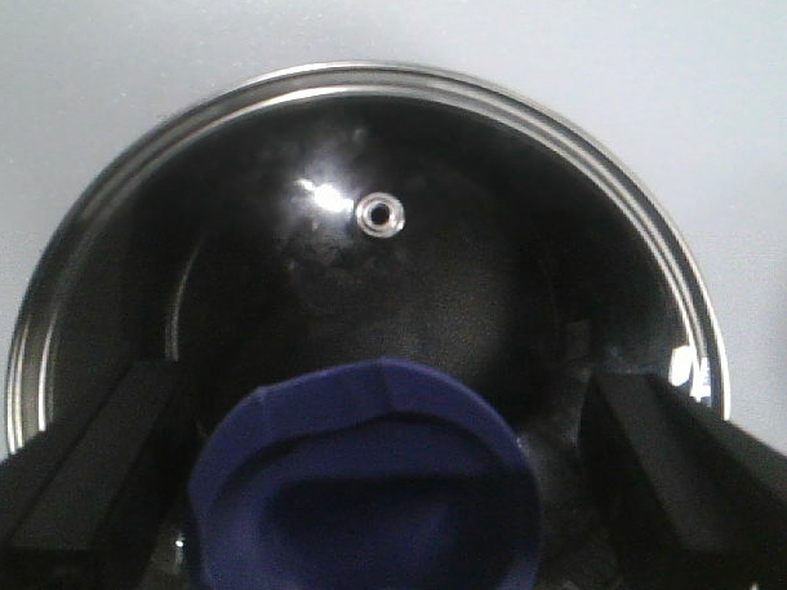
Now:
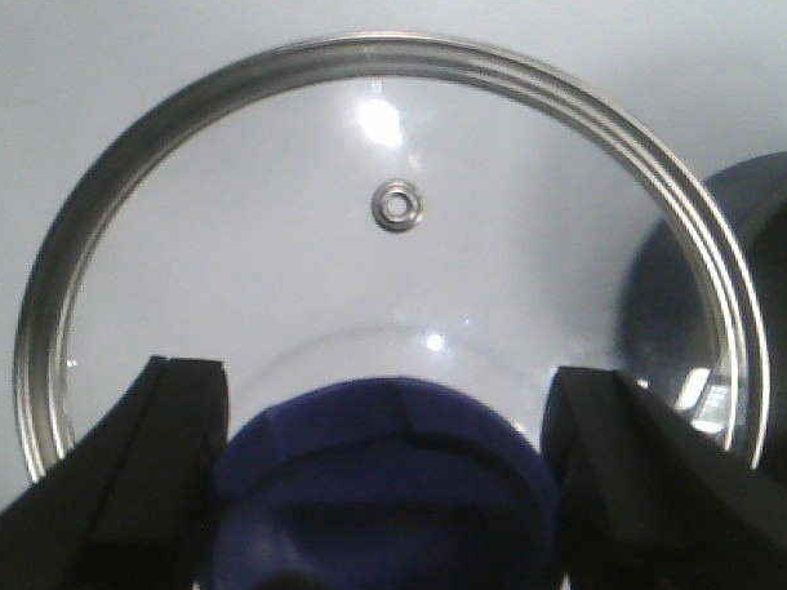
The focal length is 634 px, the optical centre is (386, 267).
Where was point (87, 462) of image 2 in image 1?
on the gripper
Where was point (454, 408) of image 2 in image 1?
on the gripper
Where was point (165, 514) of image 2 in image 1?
on the gripper
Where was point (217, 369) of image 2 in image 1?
on the gripper
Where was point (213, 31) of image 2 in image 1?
out of view
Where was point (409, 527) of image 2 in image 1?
moved
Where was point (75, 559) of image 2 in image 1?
on the gripper
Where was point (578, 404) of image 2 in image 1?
on the gripper
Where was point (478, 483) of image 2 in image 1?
on the gripper
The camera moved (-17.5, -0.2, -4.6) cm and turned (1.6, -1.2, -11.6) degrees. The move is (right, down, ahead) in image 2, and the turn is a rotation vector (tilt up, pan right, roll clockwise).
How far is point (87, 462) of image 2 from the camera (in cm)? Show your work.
Same point in image 1: it moves with the camera, so can't triangulate
Depth ≈ 8.6 cm
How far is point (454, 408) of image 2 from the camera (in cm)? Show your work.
Same point in image 1: it moves with the camera, so can't triangulate
Depth ≈ 9.8 cm
